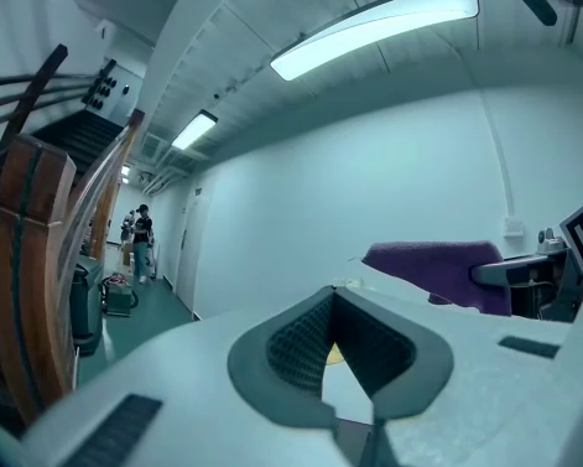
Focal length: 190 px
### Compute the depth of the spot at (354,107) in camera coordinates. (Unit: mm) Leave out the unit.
1169

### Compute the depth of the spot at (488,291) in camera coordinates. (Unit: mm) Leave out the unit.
160

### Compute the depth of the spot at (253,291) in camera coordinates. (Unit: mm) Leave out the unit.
1646

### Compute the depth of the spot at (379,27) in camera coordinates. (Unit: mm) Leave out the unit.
491

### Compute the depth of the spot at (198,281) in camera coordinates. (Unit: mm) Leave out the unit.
2468

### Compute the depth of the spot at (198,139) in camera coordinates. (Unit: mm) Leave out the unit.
2686

